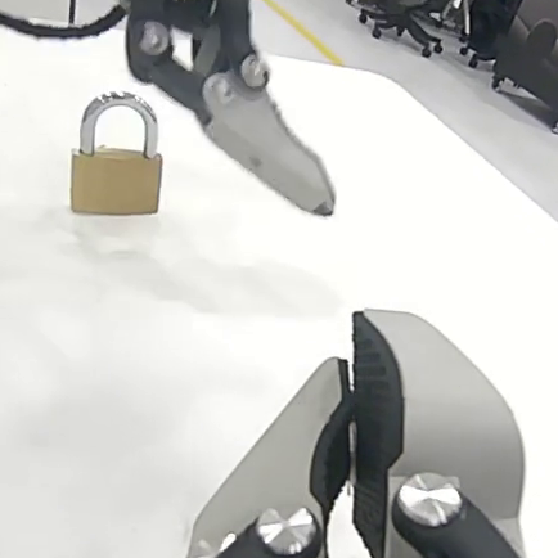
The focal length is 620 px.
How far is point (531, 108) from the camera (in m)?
4.089
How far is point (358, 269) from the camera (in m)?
0.357
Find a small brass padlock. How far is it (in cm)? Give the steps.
Position in the image: (107, 179)
Endpoints: (75, 152), (158, 155)
Size in pixels = √((158 − 75)² + (155 − 152)²) = 83 px
Real size ≈ 4.2 cm
Depth = focal length × real size ÷ size in pixels = 620 × 4.2 ÷ 83 = 31.4 cm
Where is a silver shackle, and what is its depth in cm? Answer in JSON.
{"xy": [113, 99], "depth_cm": 30.5}
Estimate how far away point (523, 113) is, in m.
3.911
